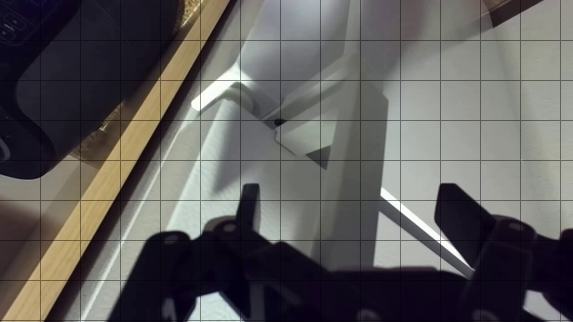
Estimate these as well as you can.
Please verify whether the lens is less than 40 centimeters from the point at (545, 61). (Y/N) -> N
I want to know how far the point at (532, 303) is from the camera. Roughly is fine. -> approx. 59 centimeters
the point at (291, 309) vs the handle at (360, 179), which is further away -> the handle at (360, 179)
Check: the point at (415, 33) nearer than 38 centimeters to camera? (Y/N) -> N
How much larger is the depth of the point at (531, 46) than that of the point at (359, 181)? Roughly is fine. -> approx. 88 centimeters
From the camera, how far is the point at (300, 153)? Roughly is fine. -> approx. 22 centimeters
